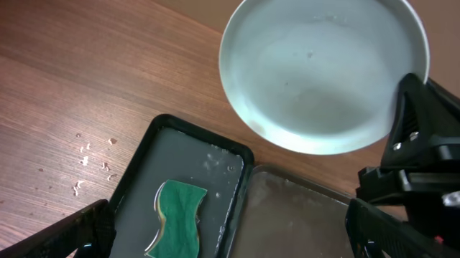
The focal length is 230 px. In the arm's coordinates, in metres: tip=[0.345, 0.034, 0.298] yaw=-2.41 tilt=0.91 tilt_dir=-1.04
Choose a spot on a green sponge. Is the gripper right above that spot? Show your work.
Green sponge: pixel (181, 196)
Spot straight below the gripper: (181, 228)
Error right in the image ≈ -0.004 m
Error up in the image ≈ 0.047 m
Image right, in the arm's axes = (cos(yaw), sin(yaw)) = (cos(-2.41), sin(-2.41)) = (-0.744, -0.668)
Image up, in the arm's axes = (-sin(yaw), cos(yaw)) = (0.668, -0.744)
Move = error right × image right + error up × image up = -0.004 × (-0.744, -0.668) + 0.047 × (0.668, -0.744) = (0.034, -0.032) m
Target = tip + move = (0.345, 0.034) + (0.034, -0.032) = (0.379, 0.002) m
Length of the move = √(0.034² + (-0.032)²) = 0.047 m
Lined up (within 0.02 m)? 0.047 ≥ 0.02, so no
